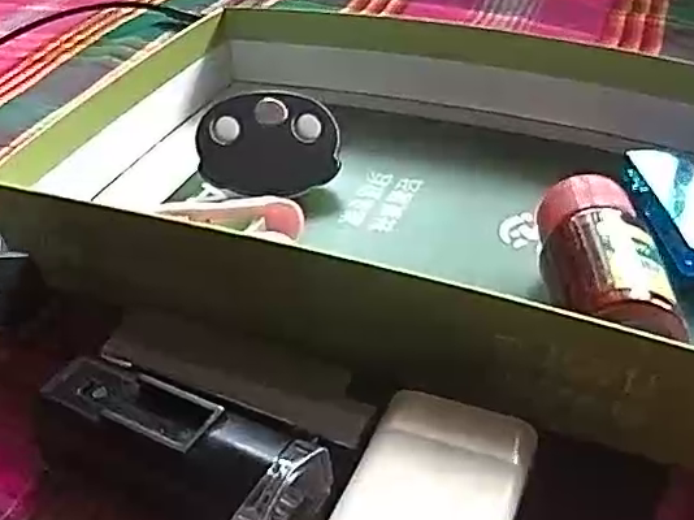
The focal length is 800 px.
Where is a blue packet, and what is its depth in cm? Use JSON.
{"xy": [686, 216], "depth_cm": 20.0}
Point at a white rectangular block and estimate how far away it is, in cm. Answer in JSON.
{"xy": [429, 494], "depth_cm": 14.8}
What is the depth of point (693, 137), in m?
0.243
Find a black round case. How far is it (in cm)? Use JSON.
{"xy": [268, 142], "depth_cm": 24.7}
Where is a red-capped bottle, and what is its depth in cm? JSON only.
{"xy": [608, 255], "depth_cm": 16.8}
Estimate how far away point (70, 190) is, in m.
0.254
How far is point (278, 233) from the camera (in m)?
0.225
